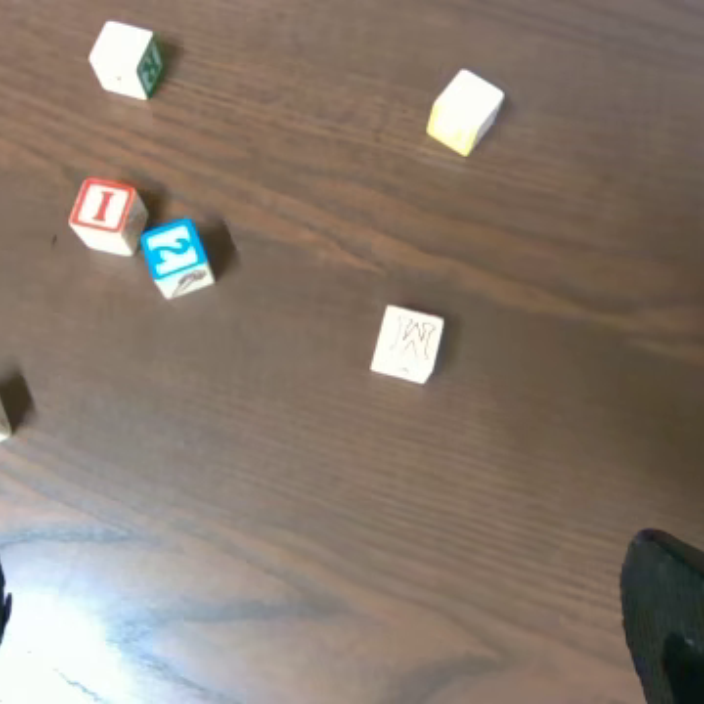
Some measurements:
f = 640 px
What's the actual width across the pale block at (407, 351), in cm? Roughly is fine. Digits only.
3
